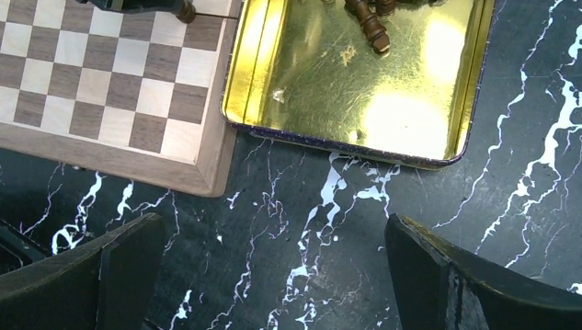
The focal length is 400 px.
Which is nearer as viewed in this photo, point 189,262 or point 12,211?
point 189,262

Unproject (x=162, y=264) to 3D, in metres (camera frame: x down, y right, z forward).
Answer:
(0.087, -0.113, 0.348)

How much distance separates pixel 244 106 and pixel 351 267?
15.2 cm

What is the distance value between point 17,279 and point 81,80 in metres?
0.307

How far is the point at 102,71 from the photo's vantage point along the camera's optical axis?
346 mm

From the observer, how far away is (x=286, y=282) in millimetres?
323

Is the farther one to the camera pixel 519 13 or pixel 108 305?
pixel 519 13

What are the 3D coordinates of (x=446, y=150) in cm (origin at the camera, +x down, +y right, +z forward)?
(-1.1, 11.6, 29.7)

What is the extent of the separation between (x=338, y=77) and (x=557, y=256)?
0.209 m

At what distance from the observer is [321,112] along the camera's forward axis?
32.2cm

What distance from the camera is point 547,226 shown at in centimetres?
28.4

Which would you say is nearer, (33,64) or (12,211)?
(33,64)

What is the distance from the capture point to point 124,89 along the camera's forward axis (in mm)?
340

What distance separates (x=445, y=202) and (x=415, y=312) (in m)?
0.204

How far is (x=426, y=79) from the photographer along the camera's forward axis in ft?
1.005

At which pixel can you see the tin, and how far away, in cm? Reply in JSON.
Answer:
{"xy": [344, 99], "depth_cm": 31.9}

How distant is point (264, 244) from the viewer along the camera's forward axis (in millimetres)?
329

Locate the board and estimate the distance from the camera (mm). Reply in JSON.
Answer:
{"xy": [77, 90], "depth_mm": 350}

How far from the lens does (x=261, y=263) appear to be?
32.9 centimetres
